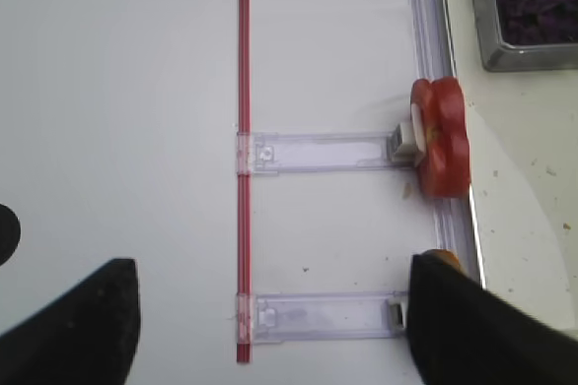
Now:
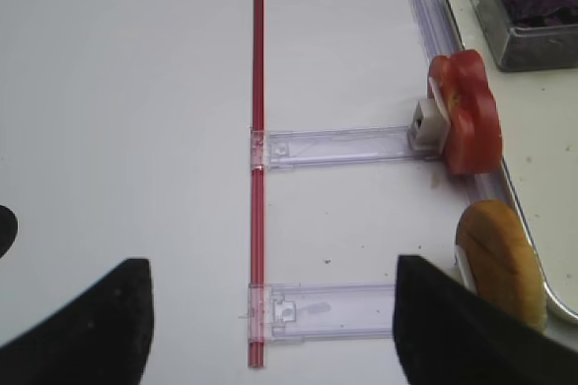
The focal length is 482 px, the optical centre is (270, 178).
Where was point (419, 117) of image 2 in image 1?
[399, 135]
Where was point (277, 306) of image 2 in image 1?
[261, 313]
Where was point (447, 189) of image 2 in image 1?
[417, 200]
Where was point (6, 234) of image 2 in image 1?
[10, 234]
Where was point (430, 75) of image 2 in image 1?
[413, 98]
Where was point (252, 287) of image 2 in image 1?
[238, 295]
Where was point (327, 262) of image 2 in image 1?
[306, 270]
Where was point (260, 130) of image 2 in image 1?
[246, 133]
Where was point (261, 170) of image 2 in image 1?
[247, 176]
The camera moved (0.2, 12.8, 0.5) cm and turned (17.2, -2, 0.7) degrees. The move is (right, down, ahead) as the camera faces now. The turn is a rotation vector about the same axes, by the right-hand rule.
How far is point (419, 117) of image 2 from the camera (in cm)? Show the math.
Match in image 1: (399, 135)
Lens distortion: small
Corrected for the turn = (399, 135) rotated by (-17.2, 2, -0.7) degrees = (420, 280)
Shift in y = 280 - 117 = 163 px
Pixels from centre = 280 - 178 = 102 px
Depth = (focal length * move down - pixels from centre * move ahead) / shift = (482 * 12.8 - 102 * 0.5) / 163 = (6169.6 - 51) / 163 = 6118.6 / 163 = 37.5 cm
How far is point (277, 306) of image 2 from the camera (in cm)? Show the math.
Match in image 1: (261, 313)
Lens distortion: small
Corrected for the turn = (261, 313) rotated by (-17.2, 2, -0.7) degrees = (281, 489)
Shift in y = 489 - 306 = 183 px
Pixels from centre = 489 - 178 = 311 px
Depth = (focal length * move down - pixels from centre * move ahead) / shift = (482 * 12.8 - 311 * 0.5) / 183 = (6169.6 - 155.5) / 183 = 6014.1 / 183 = 32.9 cm
